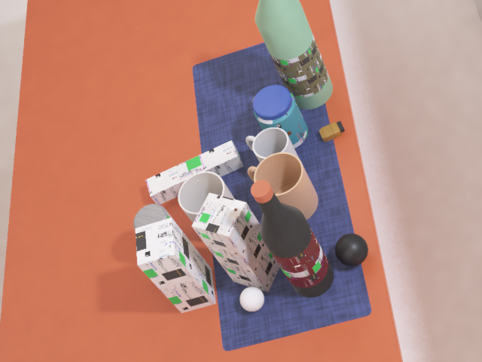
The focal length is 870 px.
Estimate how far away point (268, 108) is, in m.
1.606
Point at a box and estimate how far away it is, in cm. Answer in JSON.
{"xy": [236, 241], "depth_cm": 139.4}
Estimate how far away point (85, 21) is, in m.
2.094
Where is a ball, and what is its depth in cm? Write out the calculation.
Location: (251, 299)
Endpoints: (251, 286), (251, 311)
Apparent size = 311 - 286 = 25 px
True size ~ 4.1 cm
Depth = focal length * true size / apparent size = 870 * 4.1 / 25 = 142.7 cm
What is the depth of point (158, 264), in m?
1.423
